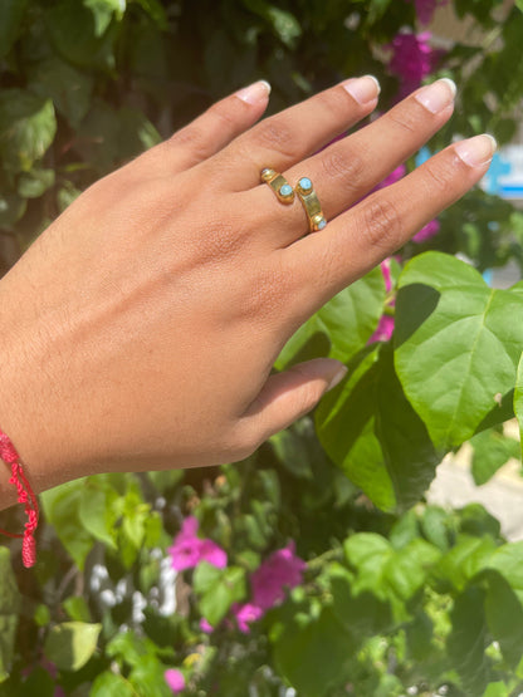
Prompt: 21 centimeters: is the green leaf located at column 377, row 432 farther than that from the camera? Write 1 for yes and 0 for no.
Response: 1

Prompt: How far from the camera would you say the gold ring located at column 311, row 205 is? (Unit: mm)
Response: About 377 millimeters

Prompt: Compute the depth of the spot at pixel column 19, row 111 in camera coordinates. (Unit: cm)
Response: About 48.4 centimeters

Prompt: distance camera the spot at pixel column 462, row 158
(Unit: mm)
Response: About 371 millimeters

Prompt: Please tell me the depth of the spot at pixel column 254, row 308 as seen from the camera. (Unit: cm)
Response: About 36.2 centimeters

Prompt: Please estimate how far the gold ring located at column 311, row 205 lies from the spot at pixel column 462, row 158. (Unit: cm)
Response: About 5.4 centimeters

